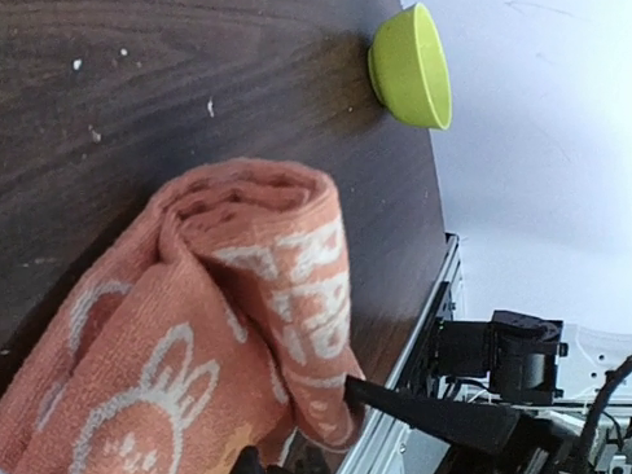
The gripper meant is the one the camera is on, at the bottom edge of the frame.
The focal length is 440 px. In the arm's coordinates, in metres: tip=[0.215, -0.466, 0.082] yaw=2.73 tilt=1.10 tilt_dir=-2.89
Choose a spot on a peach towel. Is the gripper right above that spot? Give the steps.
Peach towel: pixel (196, 346)
Spot straight below the gripper: (151, 428)
Gap right in the picture ~ 0.020 m
Gap up in the picture ~ 0.025 m
Picture right, in the arm's axes = (cos(yaw), sin(yaw)) = (cos(2.73), sin(2.73)) = (-0.916, 0.400)
Picture up, in the arm's axes = (-sin(yaw), cos(yaw)) = (-0.400, -0.916)
Move = gap right * picture right + gap up * picture up = 0.020 * (-0.916, 0.400) + 0.025 * (-0.400, -0.916) = (-0.028, -0.015) m
Target = tip + move = (0.215, -0.466) + (-0.028, -0.015) = (0.187, -0.481) m
Distance to move = sqrt((-0.028)**2 + (-0.015)**2) = 0.032 m
Lined up (within 0.02 m)? 0.032 >= 0.02, so no
